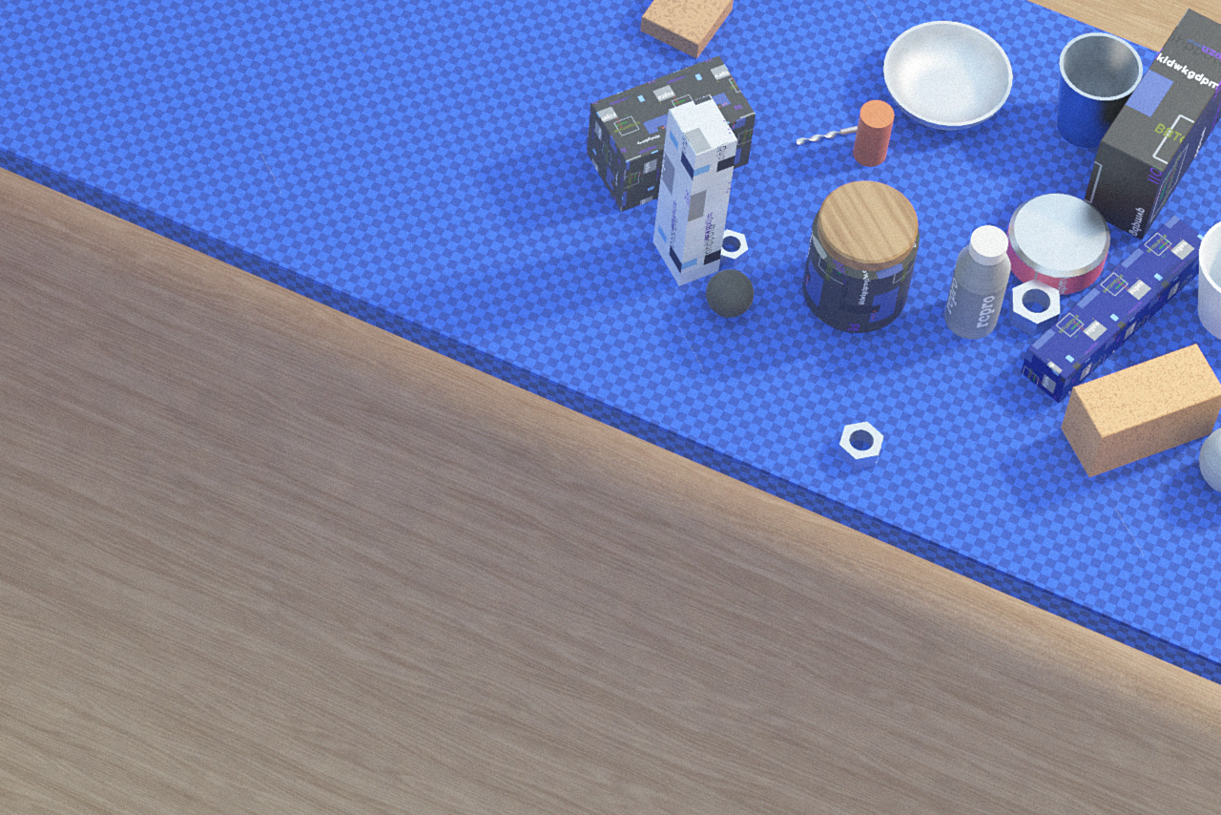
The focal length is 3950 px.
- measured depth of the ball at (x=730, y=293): 323cm
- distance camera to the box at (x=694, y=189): 315cm
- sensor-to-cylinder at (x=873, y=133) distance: 331cm
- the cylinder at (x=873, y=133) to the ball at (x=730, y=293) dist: 20cm
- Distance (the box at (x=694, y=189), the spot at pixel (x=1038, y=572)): 41cm
